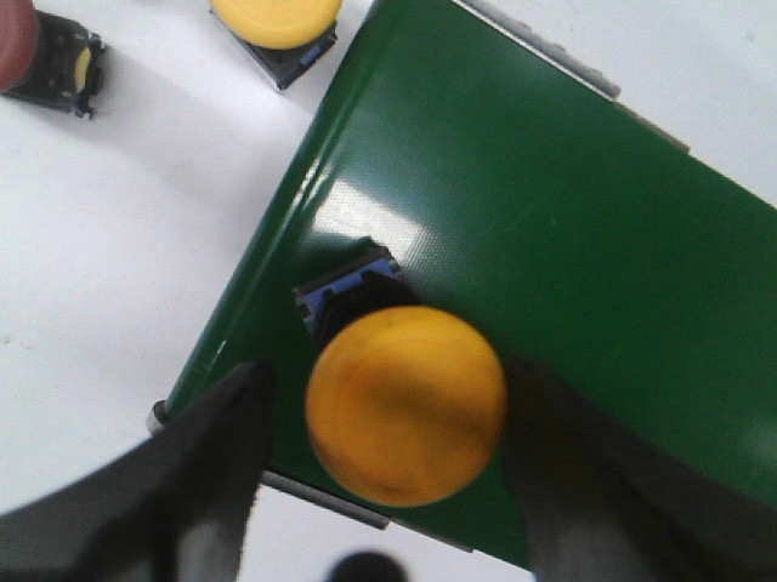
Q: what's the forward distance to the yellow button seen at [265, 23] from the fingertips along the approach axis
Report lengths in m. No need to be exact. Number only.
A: 0.08
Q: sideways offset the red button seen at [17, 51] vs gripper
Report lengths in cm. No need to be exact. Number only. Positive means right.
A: -9
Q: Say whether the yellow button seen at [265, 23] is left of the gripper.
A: Yes
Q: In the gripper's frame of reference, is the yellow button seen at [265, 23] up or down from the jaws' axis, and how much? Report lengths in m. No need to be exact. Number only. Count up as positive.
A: 0.08
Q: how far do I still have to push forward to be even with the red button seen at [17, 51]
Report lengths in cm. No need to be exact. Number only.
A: 7
